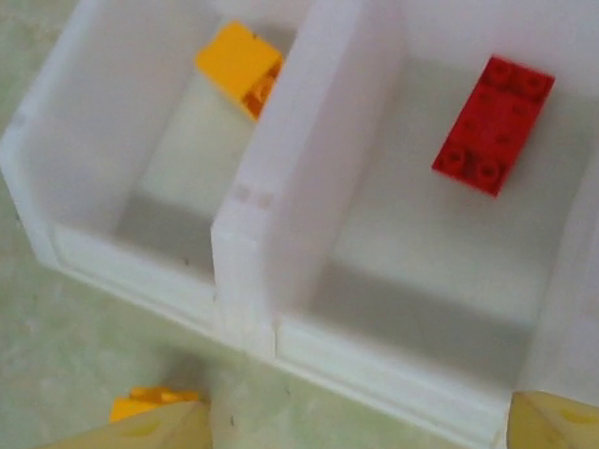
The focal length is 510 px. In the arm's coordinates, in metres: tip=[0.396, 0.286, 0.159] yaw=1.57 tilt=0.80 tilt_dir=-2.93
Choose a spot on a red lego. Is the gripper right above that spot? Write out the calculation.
Red lego: pixel (483, 147)
Spot straight below the gripper: (417, 409)
Offset right in the image ≈ 0.035 m
Offset up in the image ≈ 0.110 m
Image right, in the arm's axes = (cos(yaw), sin(yaw)) = (cos(1.57), sin(1.57)) = (0.001, 1.000)
Image up, in the arm's axes = (-sin(yaw), cos(yaw)) = (-1.000, 0.001)
Move = offset right * image right + offset up * image up = 0.035 * (0.001, 1.000) + 0.110 * (-1.000, 0.001) = (-0.110, 0.035) m
Target = tip + move = (0.396, 0.286) + (-0.110, 0.035) = (0.286, 0.321) m
Length of the move = sqrt((-0.110)^2 + 0.035^2) = 0.115 m
Lined up (within 0.02 m)? 0.115 >= 0.02, so no
